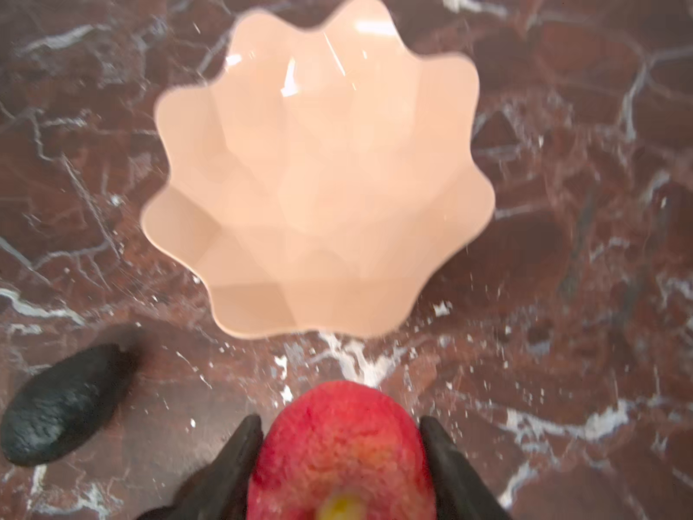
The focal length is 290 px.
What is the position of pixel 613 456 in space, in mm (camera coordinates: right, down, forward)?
(188, 130, 213)

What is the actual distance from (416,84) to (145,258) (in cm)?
28.2

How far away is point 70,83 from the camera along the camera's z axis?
32.7 cm

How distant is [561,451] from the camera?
216mm

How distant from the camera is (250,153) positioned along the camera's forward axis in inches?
10.51

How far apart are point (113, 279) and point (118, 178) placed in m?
0.100

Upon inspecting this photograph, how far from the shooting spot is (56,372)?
0.697 feet

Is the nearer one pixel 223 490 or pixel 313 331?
pixel 223 490

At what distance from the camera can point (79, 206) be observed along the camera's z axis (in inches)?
11.50

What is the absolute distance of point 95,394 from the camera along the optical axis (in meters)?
0.215

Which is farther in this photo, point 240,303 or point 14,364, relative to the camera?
point 14,364

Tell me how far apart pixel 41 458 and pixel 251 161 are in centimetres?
26.2

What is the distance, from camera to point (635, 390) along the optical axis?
22.0 cm

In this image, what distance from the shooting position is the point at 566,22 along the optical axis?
28.6 cm

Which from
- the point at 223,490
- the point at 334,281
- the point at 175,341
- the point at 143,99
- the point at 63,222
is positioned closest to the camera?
the point at 223,490

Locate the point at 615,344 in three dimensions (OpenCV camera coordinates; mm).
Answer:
(202, 59, 228)

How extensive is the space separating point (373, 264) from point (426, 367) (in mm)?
88

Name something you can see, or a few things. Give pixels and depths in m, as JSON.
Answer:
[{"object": "apple", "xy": [336, 449], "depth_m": 0.076}]
